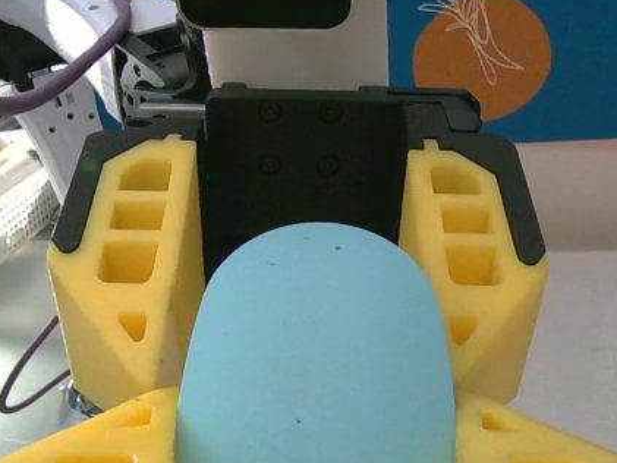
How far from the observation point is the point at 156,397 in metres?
0.087

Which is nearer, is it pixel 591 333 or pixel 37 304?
pixel 591 333

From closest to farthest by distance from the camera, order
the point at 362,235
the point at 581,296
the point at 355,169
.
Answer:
the point at 362,235 < the point at 355,169 < the point at 581,296

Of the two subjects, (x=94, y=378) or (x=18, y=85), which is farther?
(x=18, y=85)

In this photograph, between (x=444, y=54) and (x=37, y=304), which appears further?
(x=37, y=304)

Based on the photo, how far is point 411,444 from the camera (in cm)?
7.5

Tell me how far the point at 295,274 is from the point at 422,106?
0.243 ft

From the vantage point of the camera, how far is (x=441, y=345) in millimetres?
87

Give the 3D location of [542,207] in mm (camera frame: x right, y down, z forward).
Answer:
(317, -33, 773)

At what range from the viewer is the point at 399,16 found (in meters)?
0.676

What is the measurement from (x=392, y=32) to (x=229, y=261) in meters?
0.647

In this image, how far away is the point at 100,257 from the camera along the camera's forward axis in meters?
0.110

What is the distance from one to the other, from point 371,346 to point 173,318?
40 mm

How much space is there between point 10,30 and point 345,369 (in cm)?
43.6

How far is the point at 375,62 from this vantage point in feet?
0.524

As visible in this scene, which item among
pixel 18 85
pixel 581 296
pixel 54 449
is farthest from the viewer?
pixel 581 296

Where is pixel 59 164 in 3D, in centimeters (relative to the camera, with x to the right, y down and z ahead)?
(-20.8, -5.6, 47.6)

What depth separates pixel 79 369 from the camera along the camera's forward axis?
0.112 m

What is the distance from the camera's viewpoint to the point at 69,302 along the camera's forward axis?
0.347 ft

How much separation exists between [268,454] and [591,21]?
71.0 centimetres

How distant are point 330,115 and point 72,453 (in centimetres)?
10.7

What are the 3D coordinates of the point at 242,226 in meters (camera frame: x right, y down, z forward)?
(-0.019, -0.002, 0.166)

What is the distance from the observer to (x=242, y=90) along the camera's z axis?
15.5 centimetres
